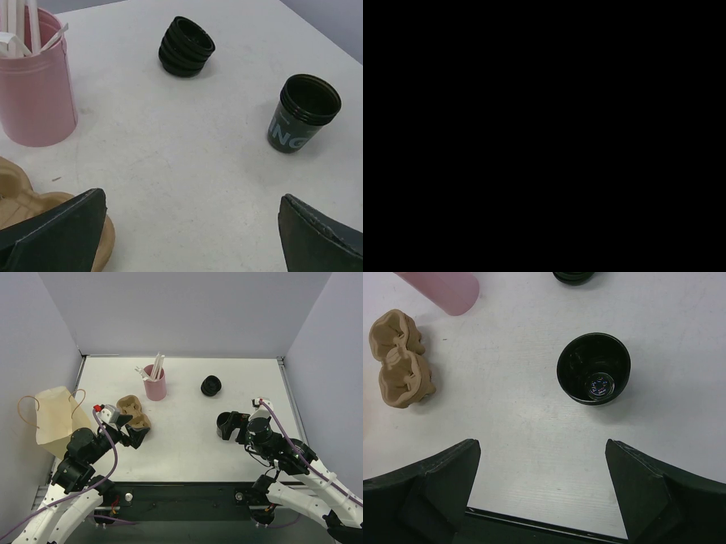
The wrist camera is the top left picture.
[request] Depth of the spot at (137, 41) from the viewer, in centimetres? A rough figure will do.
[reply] approximately 66 cm
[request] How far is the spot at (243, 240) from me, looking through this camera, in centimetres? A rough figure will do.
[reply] approximately 43 cm
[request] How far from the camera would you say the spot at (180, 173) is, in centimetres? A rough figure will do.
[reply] approximately 48 cm
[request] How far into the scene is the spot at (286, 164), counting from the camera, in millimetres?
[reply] approximately 522 mm
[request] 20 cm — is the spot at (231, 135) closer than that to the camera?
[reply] nope
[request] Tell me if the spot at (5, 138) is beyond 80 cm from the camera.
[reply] nope
